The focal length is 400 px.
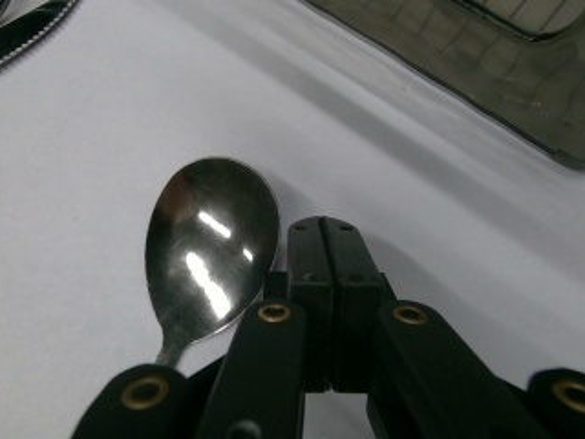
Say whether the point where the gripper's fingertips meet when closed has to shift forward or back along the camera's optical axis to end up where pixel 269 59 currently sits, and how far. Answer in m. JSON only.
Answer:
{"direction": "forward", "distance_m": 0.021}

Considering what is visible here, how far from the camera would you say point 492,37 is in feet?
0.341

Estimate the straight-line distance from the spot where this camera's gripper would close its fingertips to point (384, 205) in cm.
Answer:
2.5

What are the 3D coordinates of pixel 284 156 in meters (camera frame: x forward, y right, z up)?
(0.123, -0.003, 0.019)

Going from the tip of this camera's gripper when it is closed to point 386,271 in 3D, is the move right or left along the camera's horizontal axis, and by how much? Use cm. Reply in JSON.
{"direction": "right", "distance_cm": 2.1}

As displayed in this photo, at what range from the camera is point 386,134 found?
0.407ft

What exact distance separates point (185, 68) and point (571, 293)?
134 mm

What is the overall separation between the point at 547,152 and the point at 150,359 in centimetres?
13.0

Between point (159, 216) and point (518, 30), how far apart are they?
102mm

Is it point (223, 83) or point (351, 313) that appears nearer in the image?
point (351, 313)

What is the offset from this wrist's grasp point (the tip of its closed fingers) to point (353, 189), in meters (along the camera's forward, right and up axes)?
(0.006, 0.013, 0.016)

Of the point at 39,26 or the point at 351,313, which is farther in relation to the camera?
the point at 39,26

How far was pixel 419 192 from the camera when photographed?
0.386 feet

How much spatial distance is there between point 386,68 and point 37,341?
0.134 metres

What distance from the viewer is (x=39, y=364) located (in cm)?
10.6

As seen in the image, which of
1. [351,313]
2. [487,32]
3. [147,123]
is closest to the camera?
[351,313]

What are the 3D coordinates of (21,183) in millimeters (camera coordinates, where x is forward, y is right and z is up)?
(123, -87, 11)

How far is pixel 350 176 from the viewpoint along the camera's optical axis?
120 millimetres

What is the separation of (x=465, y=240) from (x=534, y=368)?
37 mm

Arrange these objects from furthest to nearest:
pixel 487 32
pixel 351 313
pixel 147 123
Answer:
pixel 147 123 > pixel 487 32 > pixel 351 313

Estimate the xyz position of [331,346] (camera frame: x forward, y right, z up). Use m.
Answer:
(0.075, 0.007, -0.024)

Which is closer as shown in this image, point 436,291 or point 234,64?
point 436,291

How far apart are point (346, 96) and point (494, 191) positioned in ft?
0.175

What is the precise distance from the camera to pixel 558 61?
0.099 meters

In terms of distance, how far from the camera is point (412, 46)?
0.398ft

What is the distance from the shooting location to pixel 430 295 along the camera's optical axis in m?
0.110

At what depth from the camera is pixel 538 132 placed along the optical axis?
0.388 feet
